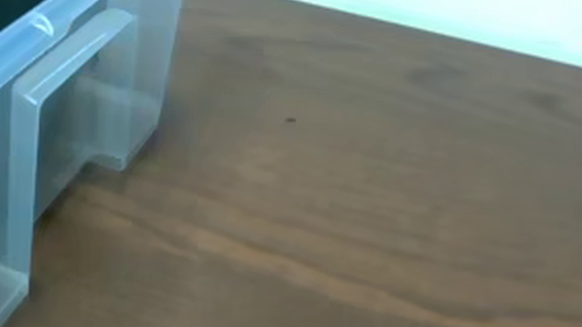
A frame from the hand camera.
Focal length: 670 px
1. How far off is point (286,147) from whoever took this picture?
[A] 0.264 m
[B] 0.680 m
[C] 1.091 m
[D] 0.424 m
D
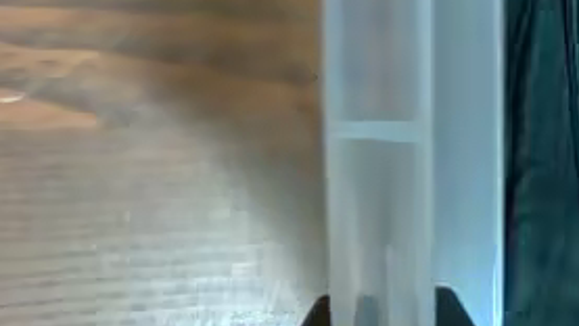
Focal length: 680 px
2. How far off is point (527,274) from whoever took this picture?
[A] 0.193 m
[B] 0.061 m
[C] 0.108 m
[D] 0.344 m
A
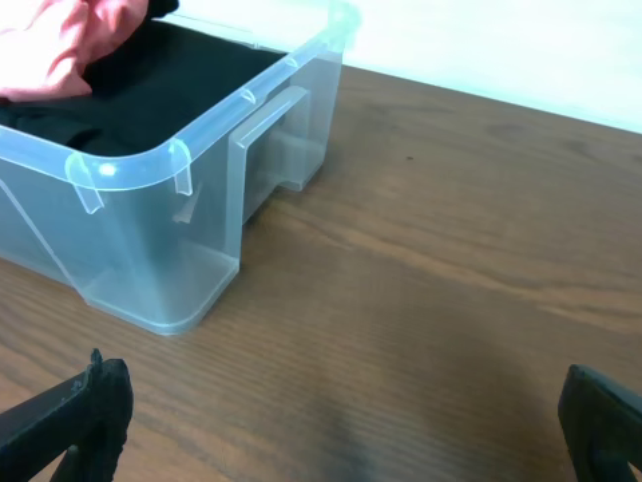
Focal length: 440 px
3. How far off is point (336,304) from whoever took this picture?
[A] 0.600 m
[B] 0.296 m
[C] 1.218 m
B
